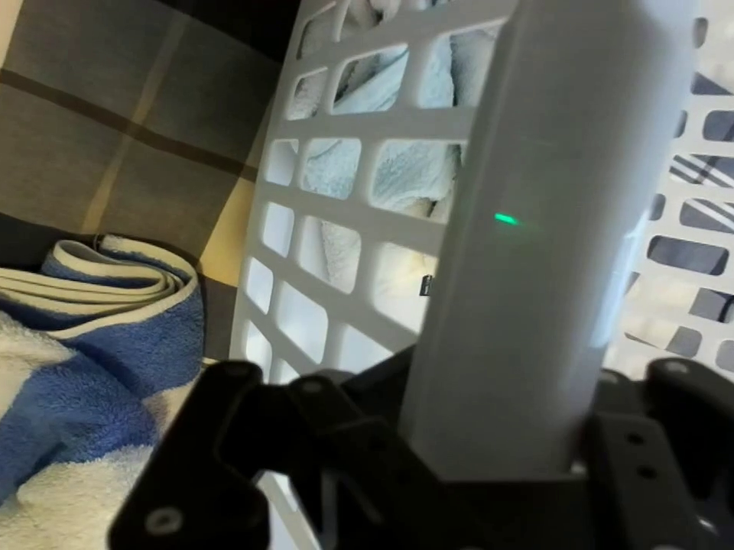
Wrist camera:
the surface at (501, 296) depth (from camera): 11 centimeters
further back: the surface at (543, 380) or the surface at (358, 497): The surface at (543, 380)
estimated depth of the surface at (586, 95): 10 centimeters
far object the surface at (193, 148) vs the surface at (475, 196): The surface at (193, 148)
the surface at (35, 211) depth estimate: 35 centimeters
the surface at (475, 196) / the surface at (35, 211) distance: 33 centimeters
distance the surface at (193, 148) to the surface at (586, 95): 31 centimeters
